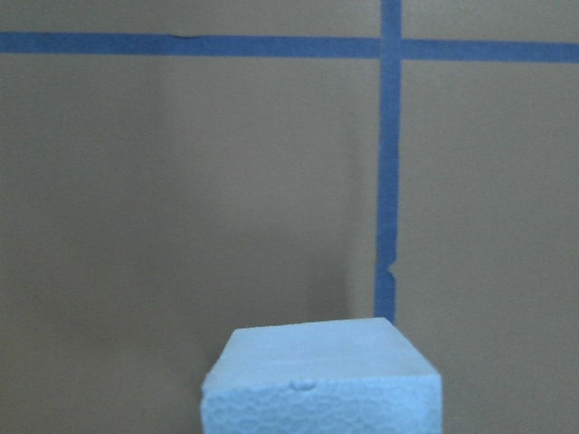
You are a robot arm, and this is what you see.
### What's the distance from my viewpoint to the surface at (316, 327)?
14.6 cm

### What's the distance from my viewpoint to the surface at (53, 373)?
19.6 cm

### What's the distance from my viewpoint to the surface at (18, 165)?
19.4 cm

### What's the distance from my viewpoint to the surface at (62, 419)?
19.6 cm

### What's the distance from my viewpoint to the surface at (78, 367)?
19.7 cm

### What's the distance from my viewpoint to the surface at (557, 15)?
19.6 cm

